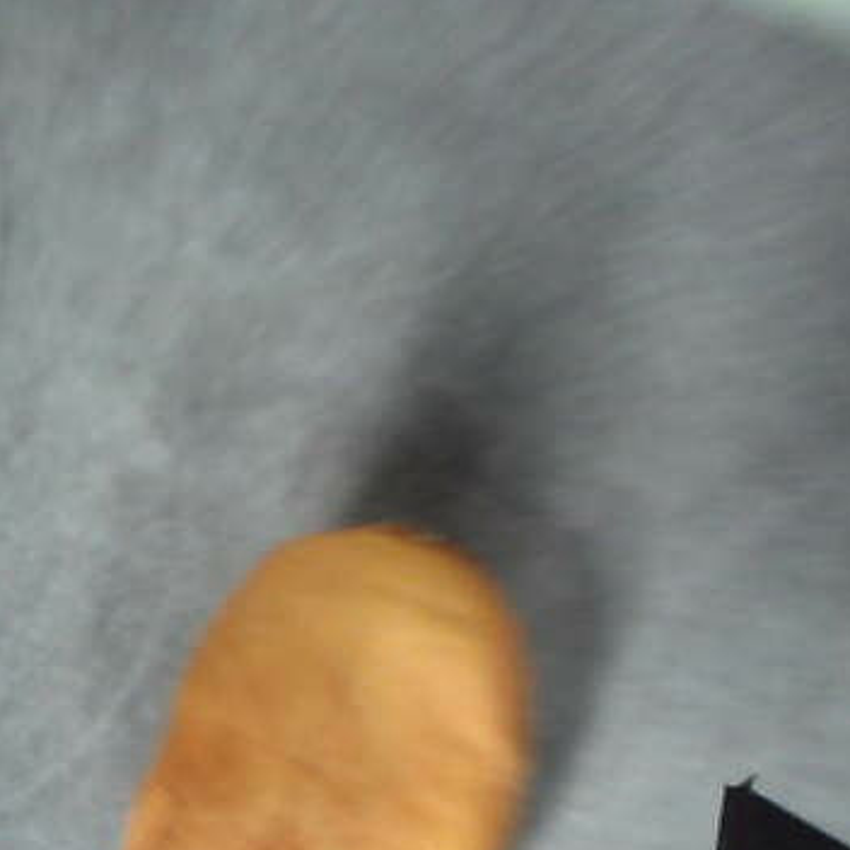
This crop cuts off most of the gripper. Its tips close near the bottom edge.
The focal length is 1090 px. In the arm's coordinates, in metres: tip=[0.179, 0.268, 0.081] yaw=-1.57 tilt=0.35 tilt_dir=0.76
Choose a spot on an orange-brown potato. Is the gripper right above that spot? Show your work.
Orange-brown potato: pixel (332, 798)
Where the gripper would land: (378, 788)
Offset right in the image ≈ -0.006 m
Offset up in the image ≈ -0.001 m
Image right, in the arm's axes = (cos(yaw), sin(yaw)) = (cos(-1.57), sin(-1.57)) = (0.001, -1.000)
Image up, in the arm's axes = (-sin(yaw), cos(yaw)) = (1.000, 0.001)
Move = offset right × image right + offset up × image up = -0.006 × (0.001, -1.000) + (-0.001) × (1.000, 0.001) = (-0.001, 0.006) m
Target = tip + move = (0.179, 0.268) + (-0.001, 0.006) = (0.178, 0.274) m
Distance to move = √((-0.001)² + 0.006²) = 0.006 m
Lined up (within 0.02 m)? 0.006 < 0.02, so yes
